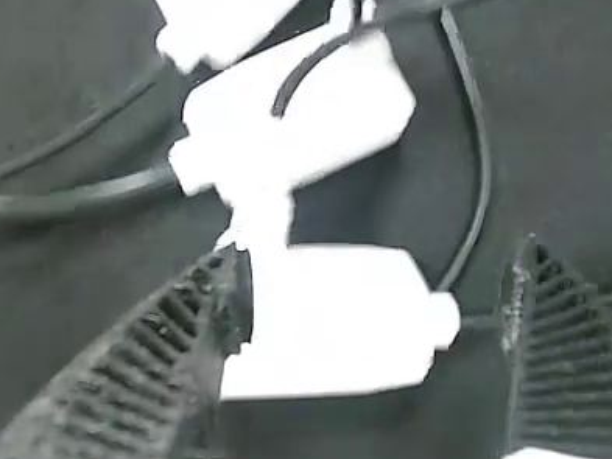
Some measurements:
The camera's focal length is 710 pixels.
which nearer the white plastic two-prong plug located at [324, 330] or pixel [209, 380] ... pixel [209, 380]
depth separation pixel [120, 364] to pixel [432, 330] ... 5.7 cm
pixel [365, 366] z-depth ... 15.2 cm
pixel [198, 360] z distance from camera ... 10.2 cm
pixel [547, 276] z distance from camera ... 11.9 cm
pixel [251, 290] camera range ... 12.5 cm
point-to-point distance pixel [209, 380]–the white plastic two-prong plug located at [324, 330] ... 4.7 cm
